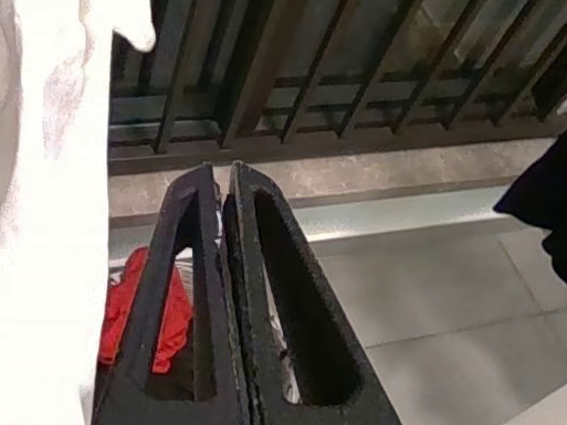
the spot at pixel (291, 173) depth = 1.408 m.
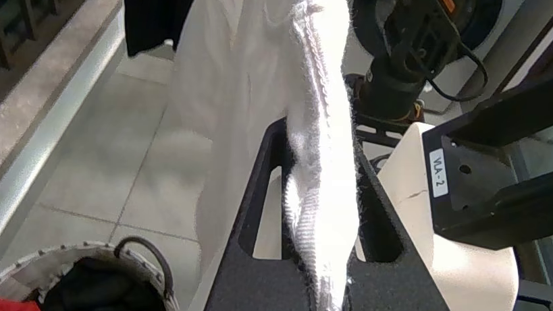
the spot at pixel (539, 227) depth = 0.264 m.
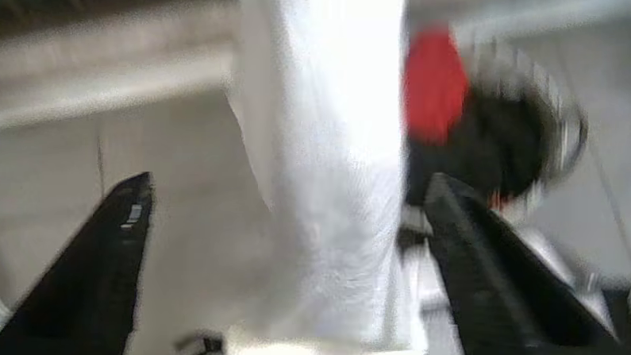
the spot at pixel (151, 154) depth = 1.308 m.
